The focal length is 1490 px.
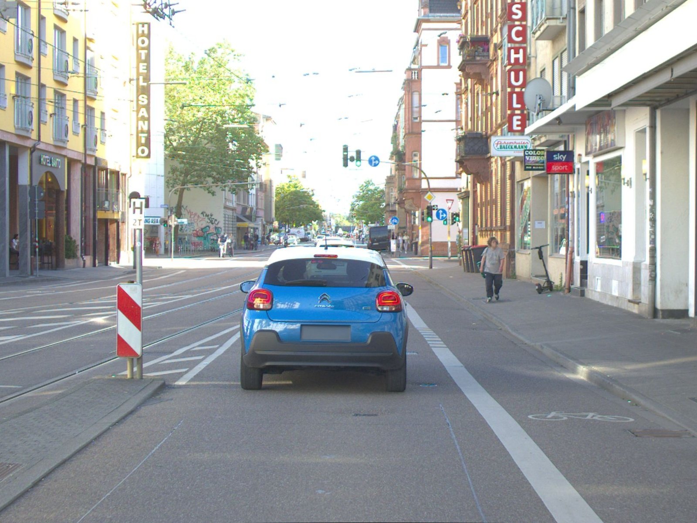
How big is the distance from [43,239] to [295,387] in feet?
146

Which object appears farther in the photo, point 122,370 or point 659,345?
point 659,345

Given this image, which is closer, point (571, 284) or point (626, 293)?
point (626, 293)

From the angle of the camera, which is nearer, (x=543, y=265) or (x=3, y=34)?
(x=543, y=265)

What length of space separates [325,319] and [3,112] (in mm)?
39369

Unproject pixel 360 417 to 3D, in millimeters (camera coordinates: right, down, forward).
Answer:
(101, 1328, 12819)

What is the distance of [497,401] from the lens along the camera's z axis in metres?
14.3

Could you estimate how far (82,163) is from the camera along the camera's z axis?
216ft

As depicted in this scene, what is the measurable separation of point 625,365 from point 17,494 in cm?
1045

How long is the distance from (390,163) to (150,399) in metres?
60.4

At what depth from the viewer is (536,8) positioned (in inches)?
1729

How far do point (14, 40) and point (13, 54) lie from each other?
614 millimetres

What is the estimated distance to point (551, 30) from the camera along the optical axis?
127ft

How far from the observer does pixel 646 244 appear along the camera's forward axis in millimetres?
28118

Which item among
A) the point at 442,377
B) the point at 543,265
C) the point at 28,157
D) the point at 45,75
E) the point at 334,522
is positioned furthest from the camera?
the point at 28,157

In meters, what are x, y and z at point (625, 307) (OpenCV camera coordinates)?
(5.34, 0.88, 28.69)

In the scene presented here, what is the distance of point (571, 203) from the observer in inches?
1541

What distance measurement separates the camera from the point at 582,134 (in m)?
36.1

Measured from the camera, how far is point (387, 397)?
14.7 metres

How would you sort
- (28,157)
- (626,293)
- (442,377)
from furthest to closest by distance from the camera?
1. (28,157)
2. (626,293)
3. (442,377)

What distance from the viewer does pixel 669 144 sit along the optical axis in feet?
85.0

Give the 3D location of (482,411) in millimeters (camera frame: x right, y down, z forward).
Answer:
(1214, 1348, 13512)

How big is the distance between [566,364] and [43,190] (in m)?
41.7
